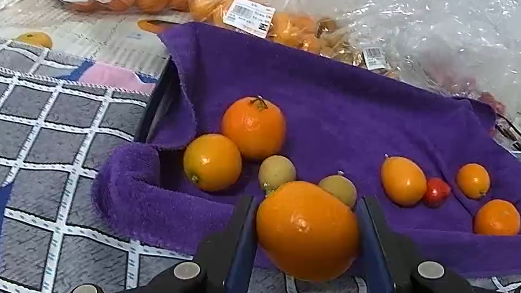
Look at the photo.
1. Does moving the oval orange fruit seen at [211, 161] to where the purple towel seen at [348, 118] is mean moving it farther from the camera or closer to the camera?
farther
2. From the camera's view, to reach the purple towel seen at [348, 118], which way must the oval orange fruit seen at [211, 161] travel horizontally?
right
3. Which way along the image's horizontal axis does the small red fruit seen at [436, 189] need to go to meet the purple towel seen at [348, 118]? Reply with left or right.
left
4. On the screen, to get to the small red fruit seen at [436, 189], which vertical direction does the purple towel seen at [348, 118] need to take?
down
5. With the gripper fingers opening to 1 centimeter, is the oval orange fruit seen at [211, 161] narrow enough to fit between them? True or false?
false
